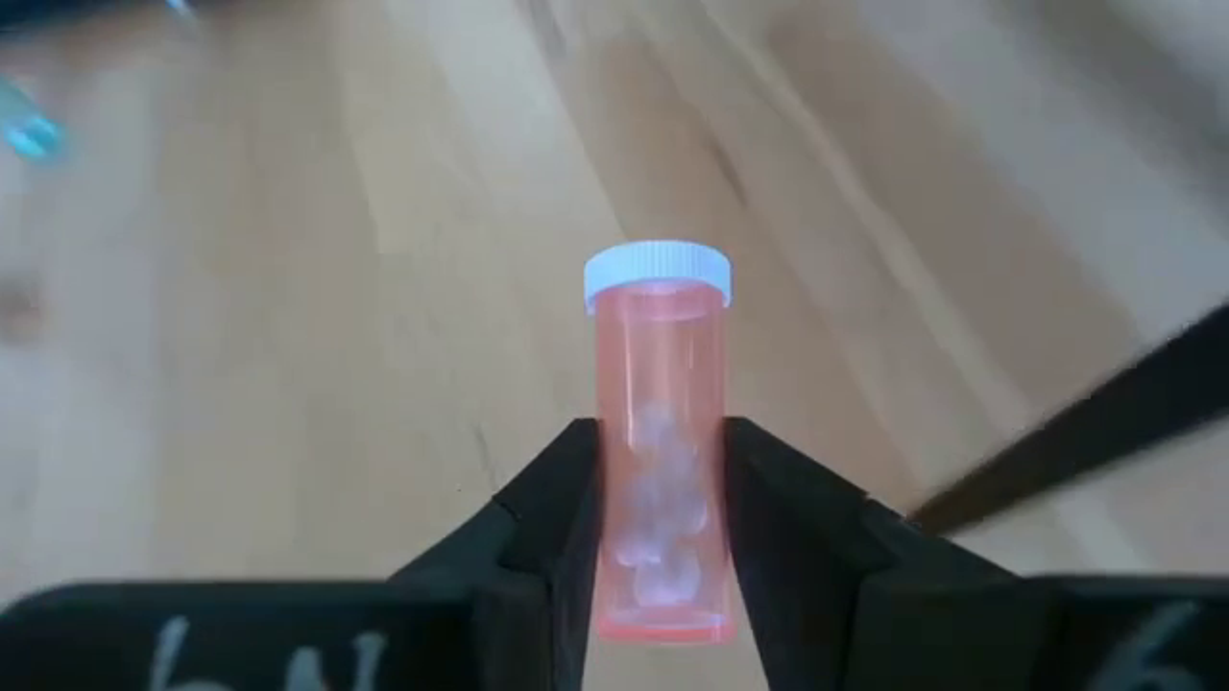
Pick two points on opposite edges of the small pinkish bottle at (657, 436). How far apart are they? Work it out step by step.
True size ≈ 6.5 cm
Edge pixels: (657, 240), (659, 642)
Size in the image = √((659 − 657)² + (642 − 240)²) = 402 px
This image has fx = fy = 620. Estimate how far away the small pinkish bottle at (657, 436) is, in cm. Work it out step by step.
Depth = focal length × true size / size in the image = 620 × 6.5 / 402 = 10.0 cm
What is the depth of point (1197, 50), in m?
0.24
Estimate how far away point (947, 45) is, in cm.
26.0
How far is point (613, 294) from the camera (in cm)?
11.4
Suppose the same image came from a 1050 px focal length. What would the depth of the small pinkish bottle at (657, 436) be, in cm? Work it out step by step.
Depth = focal length × true size / size in the image = 1050 × 6.5 / 402 = 17.0 cm
